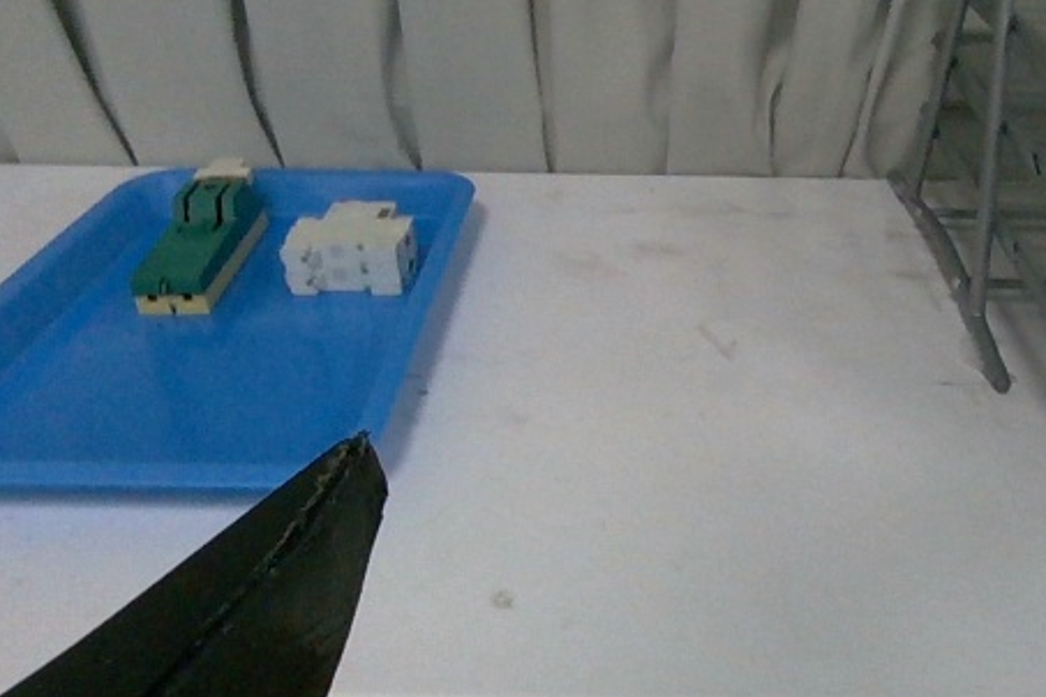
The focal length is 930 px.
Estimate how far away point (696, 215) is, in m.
0.702
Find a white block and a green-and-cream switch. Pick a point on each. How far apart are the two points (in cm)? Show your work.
White block: pixel (352, 250), depth ~ 57.9 cm
Green-and-cream switch: pixel (202, 241), depth ~ 60.0 cm
Gap across the image ~ 10.6 cm
Depth gap = 60.0 - 57.9 = 2.1 cm
Straight-line distance = sqrt(gap across the image**2 + depth gap**2) = sqrt(10.6**2 + 2.1**2) = 10.8 cm
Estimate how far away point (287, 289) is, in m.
0.599
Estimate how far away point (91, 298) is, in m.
0.588
